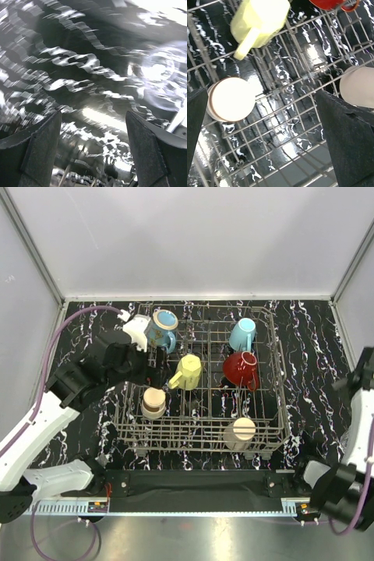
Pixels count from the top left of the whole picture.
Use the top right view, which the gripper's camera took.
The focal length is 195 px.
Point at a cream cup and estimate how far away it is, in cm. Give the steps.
Pixel: (232, 98)
Opposite edges: (231, 77), (231, 122)
Size in the image = 122 - 77 = 45 px
Actual size ≈ 6.6 cm
Depth = focal length · actual size / size in the image = 195 · 6.6 / 45 = 28.6 cm
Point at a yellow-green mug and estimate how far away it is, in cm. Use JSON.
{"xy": [259, 18], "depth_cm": 28.5}
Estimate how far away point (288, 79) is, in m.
0.443
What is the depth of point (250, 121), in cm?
41.7
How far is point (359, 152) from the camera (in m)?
0.085
